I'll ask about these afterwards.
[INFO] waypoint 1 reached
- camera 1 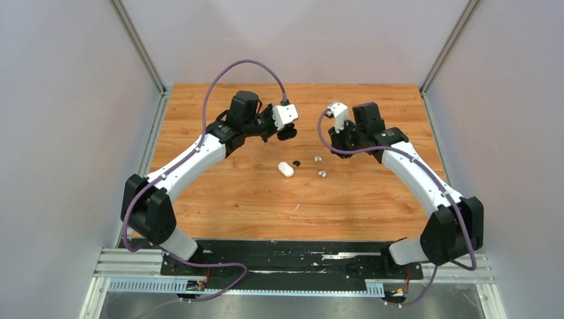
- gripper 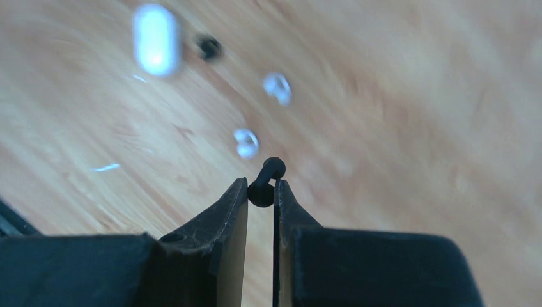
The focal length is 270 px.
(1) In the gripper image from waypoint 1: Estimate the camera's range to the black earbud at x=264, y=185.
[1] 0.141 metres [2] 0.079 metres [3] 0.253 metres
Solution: 1
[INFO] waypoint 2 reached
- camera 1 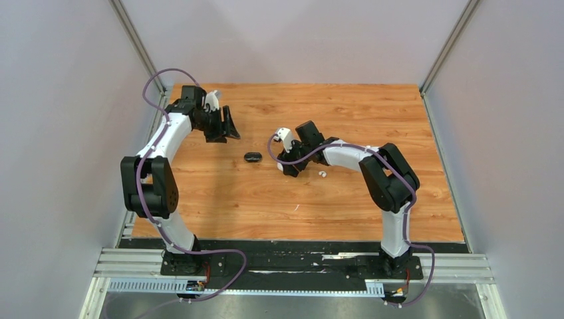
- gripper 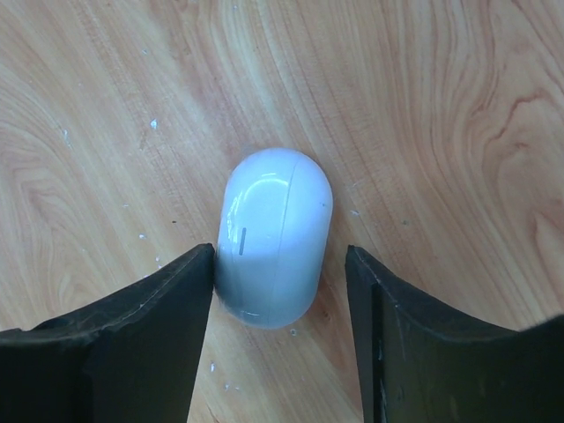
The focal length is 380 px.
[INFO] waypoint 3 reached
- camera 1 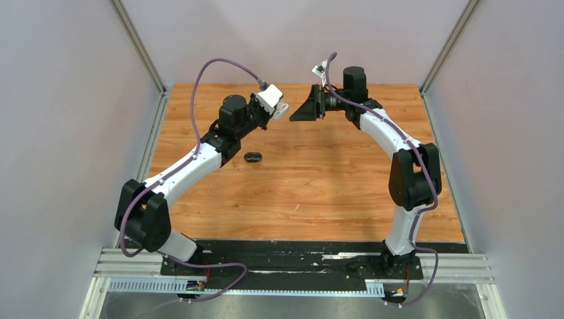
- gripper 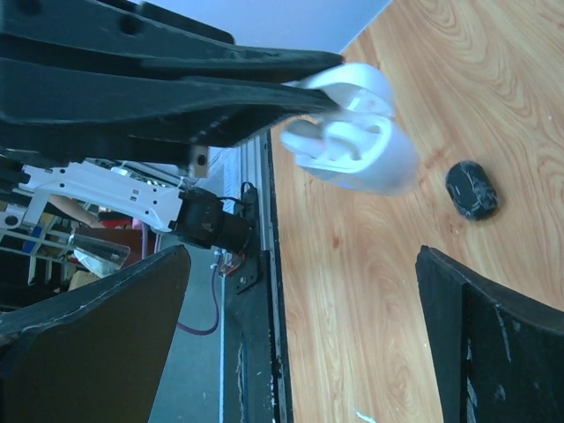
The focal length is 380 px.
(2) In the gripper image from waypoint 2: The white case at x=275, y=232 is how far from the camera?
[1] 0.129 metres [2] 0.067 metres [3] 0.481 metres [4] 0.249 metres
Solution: 1
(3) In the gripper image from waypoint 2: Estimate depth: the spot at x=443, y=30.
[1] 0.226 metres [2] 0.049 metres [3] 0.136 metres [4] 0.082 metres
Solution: 3
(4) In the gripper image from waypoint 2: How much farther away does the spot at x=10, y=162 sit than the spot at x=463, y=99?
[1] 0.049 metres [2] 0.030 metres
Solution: 2
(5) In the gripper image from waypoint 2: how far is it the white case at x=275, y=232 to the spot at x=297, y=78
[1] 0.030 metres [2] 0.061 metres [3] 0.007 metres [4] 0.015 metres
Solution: 2
